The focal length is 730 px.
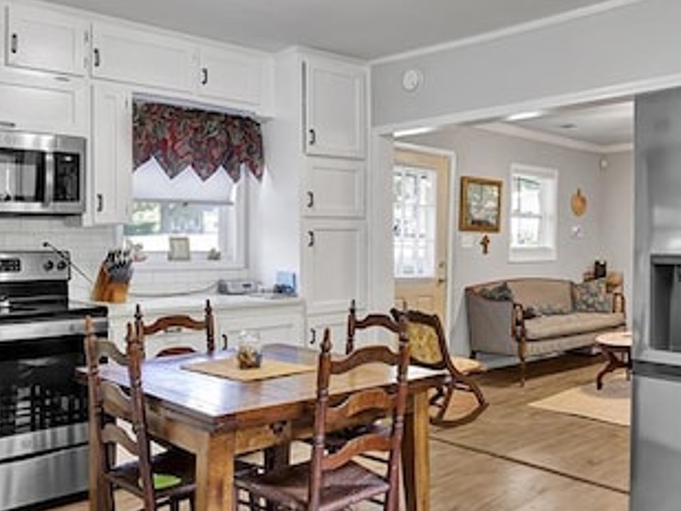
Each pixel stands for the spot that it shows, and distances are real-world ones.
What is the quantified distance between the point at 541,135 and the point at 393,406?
573 cm

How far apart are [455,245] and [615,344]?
1.77 meters

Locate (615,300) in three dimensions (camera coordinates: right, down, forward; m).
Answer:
(3.12, 0.51, 7.99)

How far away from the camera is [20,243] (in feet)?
13.3

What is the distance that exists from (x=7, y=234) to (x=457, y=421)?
9.92 feet

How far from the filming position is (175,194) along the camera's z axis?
468 cm

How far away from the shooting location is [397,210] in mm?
6437

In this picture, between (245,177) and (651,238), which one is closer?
(651,238)

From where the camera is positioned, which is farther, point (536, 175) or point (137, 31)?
point (536, 175)

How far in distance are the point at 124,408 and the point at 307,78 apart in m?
2.73

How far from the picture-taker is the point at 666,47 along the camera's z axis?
3265 millimetres

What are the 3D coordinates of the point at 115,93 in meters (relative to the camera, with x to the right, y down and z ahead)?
(-1.19, -0.87, 4.11)

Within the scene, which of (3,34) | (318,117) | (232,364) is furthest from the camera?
(318,117)

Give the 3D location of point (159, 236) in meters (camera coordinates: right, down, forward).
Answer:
(-1.10, -0.11, 4.68)

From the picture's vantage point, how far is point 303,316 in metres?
4.60

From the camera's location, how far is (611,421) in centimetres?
495

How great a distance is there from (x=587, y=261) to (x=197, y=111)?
547cm

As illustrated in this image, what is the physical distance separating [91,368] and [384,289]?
8.46 feet

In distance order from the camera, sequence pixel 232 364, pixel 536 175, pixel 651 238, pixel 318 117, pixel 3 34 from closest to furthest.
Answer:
pixel 651 238
pixel 232 364
pixel 3 34
pixel 318 117
pixel 536 175

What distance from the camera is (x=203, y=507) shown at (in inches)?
87.0

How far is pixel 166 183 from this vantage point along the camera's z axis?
464cm

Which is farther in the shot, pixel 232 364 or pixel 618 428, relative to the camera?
pixel 618 428

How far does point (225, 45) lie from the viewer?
4544 millimetres
